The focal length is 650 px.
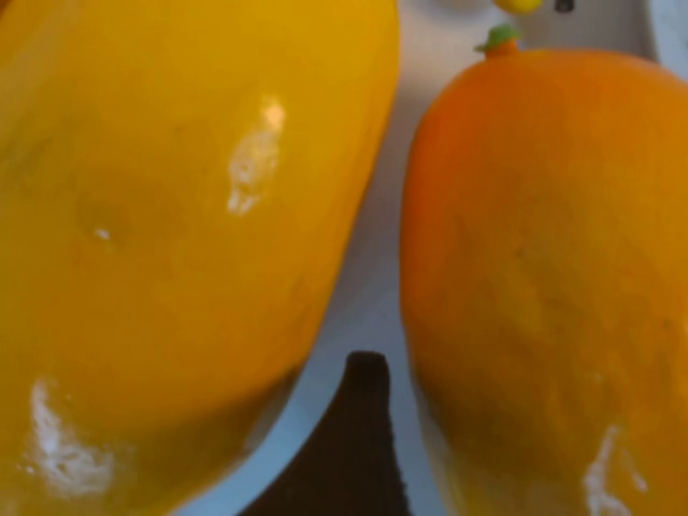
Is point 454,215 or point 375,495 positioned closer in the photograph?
point 375,495

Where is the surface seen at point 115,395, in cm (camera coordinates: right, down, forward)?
(-3.0, 1.7, 8.9)

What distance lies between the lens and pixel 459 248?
9.8 cm

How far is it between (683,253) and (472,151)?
0.107ft

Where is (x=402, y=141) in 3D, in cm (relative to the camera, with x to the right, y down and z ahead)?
(1.4, -2.8, 14.3)

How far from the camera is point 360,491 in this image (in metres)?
0.070

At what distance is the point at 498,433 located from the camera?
3.66 inches

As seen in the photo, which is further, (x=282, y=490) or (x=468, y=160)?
(x=468, y=160)

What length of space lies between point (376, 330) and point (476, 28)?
0.069 m

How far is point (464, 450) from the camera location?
0.323 ft

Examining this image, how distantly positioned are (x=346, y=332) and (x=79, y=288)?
7.5 centimetres

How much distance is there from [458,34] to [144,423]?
0.099 meters

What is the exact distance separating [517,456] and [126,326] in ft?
0.186

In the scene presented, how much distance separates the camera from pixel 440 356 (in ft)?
0.327

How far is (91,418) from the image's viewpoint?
89 millimetres

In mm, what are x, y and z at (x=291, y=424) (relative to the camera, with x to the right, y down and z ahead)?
(-11, 37, 154)

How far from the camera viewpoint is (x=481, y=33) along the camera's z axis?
13.7 centimetres

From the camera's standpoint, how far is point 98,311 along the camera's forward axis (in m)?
0.086

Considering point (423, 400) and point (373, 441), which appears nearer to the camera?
point (373, 441)

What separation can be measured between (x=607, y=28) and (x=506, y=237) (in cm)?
7.1

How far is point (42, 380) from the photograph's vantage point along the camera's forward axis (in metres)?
0.086
